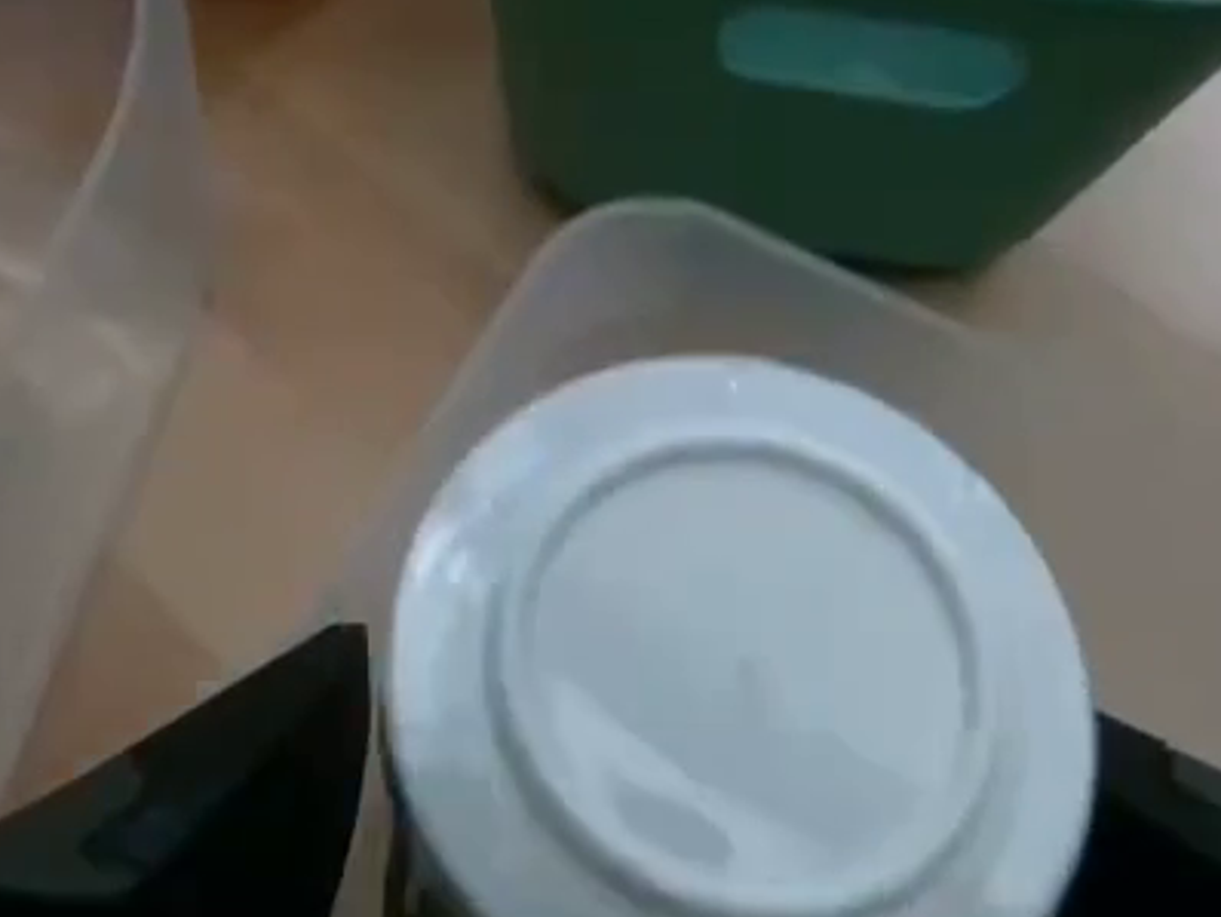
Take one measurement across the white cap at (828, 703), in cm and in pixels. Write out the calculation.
Physical size ≈ 4.9 cm
Edge pixels: (388, 703), (1087, 703)
Apparent size = 1087 − 388 = 699 px
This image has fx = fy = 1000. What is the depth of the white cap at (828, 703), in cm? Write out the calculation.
Distance from the camera = focal length × physical size / apparent size = 1000 × 4.9 / 699 = 7.0 cm
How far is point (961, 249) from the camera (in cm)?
19.9
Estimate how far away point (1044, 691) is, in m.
0.069
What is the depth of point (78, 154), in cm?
21.7
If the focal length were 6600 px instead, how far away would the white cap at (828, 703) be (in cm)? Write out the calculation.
Distance from the camera = focal length × physical size / apparent size = 6600 × 4.9 / 699 = 46.3 cm
